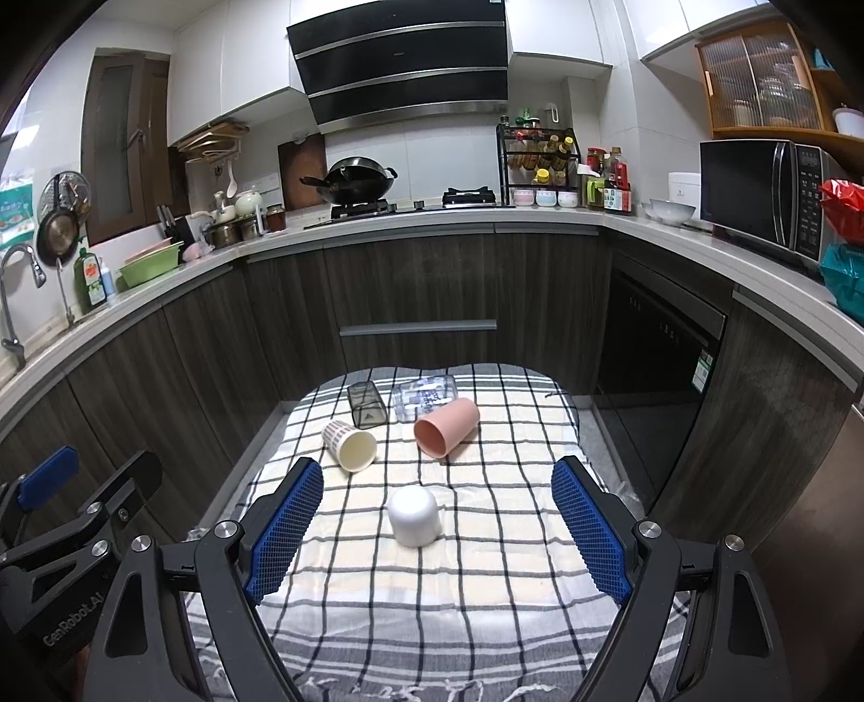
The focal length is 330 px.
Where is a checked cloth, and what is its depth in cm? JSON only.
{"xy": [486, 573], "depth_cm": 35.7}
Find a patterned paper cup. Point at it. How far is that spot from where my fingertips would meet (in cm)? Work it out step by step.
Where the fingertips would meet: at (440, 463), depth ≈ 12.9 cm
Patterned paper cup: at (349, 444), depth ≈ 51.1 cm
Forward = object depth - fingertip depth = 51.1 - 12.9 = 38.2 cm
Right of the fingertips ≈ -14.2 cm
Down from the fingertips ≈ 8.0 cm
Straight-line distance = sqrt(forward^2 + right^2 + down^2) = sqrt(38.2^2 + (-14.2)^2 + 8.0^2) = 41.5 cm
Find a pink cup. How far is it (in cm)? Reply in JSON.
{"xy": [446, 427], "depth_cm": 52.4}
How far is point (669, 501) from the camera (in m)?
0.625
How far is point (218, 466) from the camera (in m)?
0.978
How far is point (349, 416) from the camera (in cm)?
66.7
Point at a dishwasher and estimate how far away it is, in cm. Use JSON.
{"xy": [659, 346], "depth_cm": 70.8}
